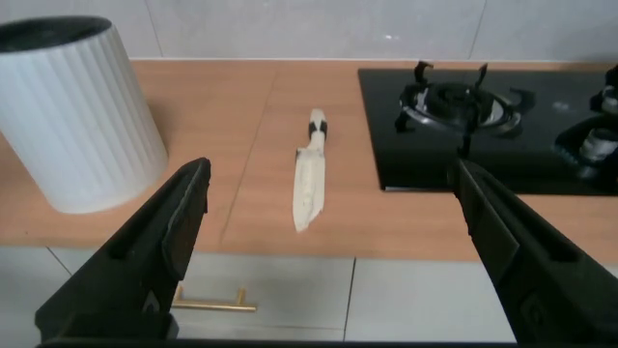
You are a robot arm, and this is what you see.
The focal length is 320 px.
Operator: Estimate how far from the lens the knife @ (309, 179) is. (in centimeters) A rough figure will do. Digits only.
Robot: 42
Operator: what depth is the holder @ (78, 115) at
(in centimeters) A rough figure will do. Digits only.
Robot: 34
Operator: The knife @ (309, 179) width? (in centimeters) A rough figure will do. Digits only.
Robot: 4
